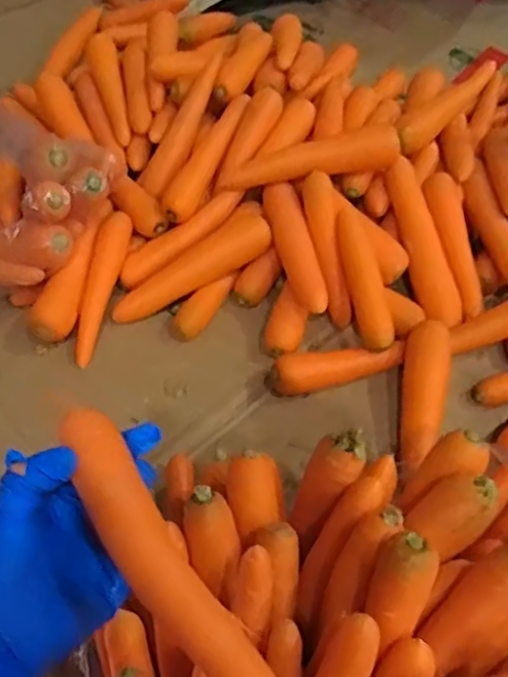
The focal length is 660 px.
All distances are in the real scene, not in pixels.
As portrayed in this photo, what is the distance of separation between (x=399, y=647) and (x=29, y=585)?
238 mm

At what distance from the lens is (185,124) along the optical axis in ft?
2.512

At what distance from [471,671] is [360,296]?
35.2cm

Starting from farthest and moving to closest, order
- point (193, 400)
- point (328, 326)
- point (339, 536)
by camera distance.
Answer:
point (328, 326) > point (193, 400) > point (339, 536)

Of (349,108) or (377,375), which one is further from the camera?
(349,108)

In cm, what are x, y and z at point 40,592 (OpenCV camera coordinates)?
(-10.3, 12.3, 30.0)

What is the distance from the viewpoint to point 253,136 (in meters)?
0.742

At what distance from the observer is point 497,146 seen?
80.5 cm

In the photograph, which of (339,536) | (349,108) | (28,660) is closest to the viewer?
(28,660)

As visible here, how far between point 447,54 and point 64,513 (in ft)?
3.131

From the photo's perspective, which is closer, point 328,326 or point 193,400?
point 193,400

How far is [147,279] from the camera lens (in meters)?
0.702

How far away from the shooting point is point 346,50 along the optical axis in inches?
37.78

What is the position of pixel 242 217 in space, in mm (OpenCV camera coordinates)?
(-14, -126, 712)

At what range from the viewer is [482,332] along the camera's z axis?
0.666 m

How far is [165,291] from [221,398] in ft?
0.445

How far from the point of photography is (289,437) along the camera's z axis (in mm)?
631

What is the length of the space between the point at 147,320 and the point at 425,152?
0.356 m

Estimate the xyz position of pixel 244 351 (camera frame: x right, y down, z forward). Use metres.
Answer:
(-0.011, 0.015, 0.681)

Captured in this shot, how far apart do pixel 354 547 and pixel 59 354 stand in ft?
1.227

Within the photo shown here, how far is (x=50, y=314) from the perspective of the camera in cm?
64.4

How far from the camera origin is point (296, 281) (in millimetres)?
664
